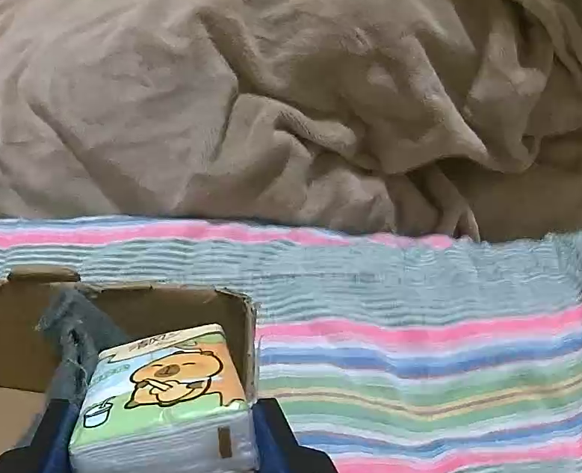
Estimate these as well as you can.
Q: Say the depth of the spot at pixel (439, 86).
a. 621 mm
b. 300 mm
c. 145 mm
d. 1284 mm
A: b
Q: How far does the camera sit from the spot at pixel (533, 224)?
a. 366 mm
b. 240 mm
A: a
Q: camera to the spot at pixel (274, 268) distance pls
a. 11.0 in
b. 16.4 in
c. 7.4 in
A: a
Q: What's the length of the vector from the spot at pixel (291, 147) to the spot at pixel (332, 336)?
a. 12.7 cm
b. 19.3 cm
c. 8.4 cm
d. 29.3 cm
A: a
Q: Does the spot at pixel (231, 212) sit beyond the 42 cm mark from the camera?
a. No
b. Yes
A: a
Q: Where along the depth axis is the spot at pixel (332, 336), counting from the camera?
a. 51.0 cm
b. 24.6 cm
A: b
